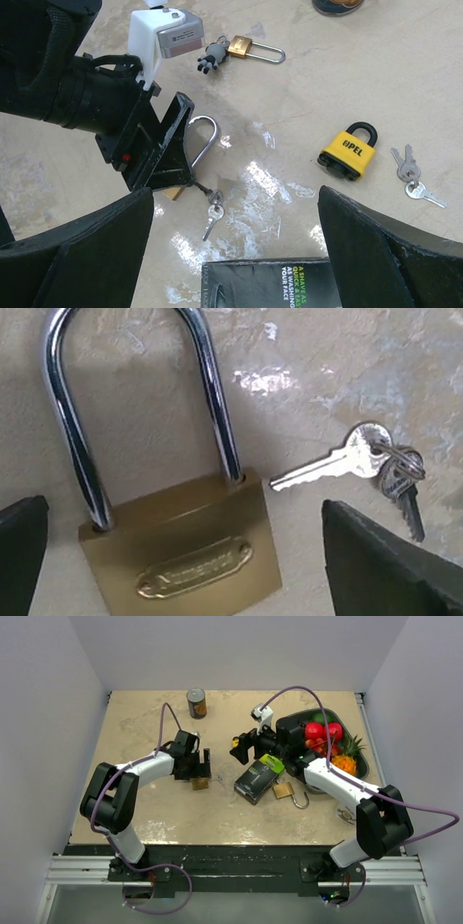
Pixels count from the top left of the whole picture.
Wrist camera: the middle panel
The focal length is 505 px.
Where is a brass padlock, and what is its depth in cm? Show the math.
Position in the image: (182, 561)
Edges: (76, 474), (229, 423)
Size in the image = √((229 − 76)² + (474 − 423)²) = 161 px
Physical size ≈ 4.7 cm
Distance = focal length × physical size ÷ size in the image = 505 × 4.7 ÷ 161 = 14.7 cm
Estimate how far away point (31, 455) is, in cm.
14.4
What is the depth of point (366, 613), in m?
0.106
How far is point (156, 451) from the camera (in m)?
0.154
